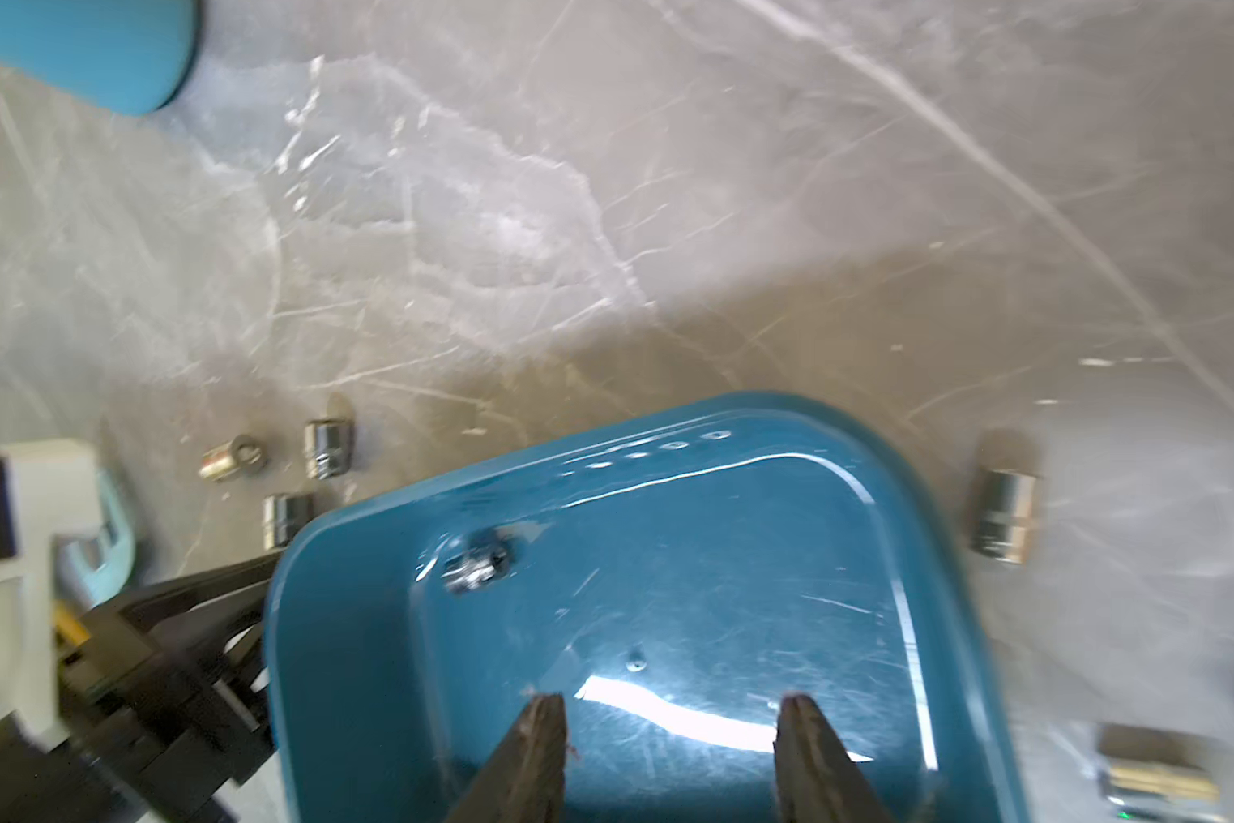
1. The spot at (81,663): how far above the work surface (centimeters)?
10.9 cm
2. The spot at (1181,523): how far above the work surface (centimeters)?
0.0 cm
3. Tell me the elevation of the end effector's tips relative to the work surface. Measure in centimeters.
12.1 cm
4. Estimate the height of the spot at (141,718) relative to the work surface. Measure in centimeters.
10.0 cm
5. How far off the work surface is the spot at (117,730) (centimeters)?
10.7 cm
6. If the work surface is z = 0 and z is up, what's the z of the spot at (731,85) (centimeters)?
0.0 cm
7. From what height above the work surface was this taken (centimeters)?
21.1 cm
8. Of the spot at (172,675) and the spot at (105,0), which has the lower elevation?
the spot at (105,0)
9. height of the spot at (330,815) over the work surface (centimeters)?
5.6 cm
